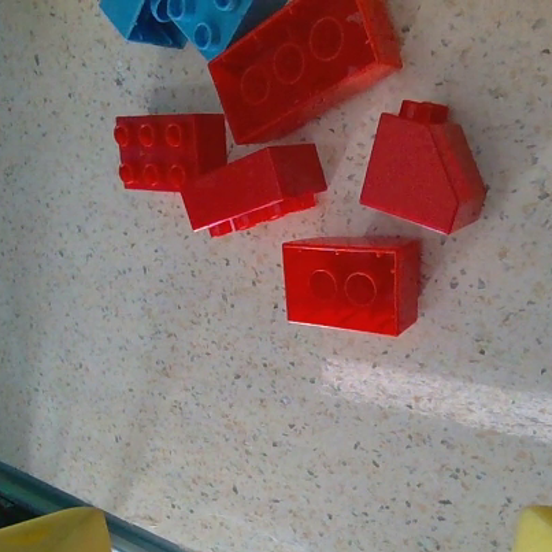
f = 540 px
**Which way would you flick the blue lego near (212, 23), left or right from the camera's view, to widen its gap to the bigger red lego near (319, 51)? Answer in JSON.**
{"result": "left"}

**In image pixel coordinates, with x growing rightward, does the small red lego near (423, 178) have a larger x value than the blue lego near (212, 23)? Answer in JSON.**
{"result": "yes"}

**Poking the small red lego near (423, 178) so it drifts away from the bigger red lego near (319, 51): left or right side, as the camera sees it? Answer in JSON.**
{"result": "left"}

**Reading the image from its top edge downward, does the small red lego near (423, 178) come after the bigger red lego near (319, 51)? Answer in JSON.**
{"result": "yes"}

